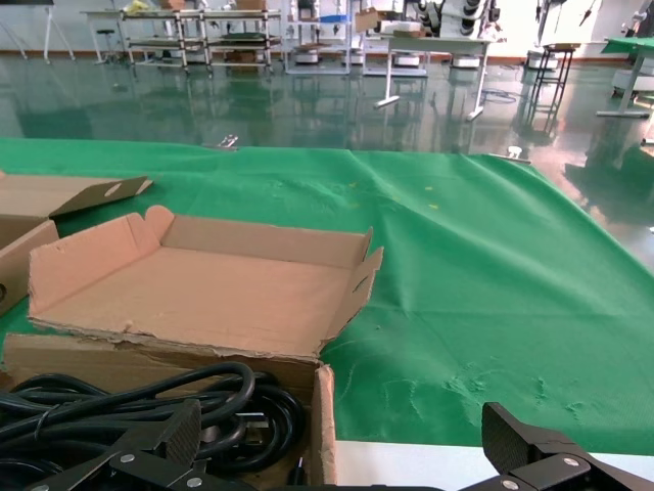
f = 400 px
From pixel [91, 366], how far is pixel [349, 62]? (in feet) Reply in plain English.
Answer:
Roughly 15.4 ft in a straight line.
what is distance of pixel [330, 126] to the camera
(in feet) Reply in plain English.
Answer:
Around 10.5 ft.
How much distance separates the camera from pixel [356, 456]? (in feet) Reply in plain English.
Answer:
It's about 0.8 ft away.
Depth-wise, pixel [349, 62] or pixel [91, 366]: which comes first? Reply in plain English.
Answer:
The closer one is pixel [91, 366].
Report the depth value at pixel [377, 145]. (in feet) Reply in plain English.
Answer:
I'd estimate 9.4 ft.
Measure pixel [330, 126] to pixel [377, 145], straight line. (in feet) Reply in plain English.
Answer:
I'd say 1.8 ft.
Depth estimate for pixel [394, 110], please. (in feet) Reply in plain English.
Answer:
Around 11.2 ft.
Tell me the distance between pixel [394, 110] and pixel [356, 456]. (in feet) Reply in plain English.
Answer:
roughly 11.4 ft
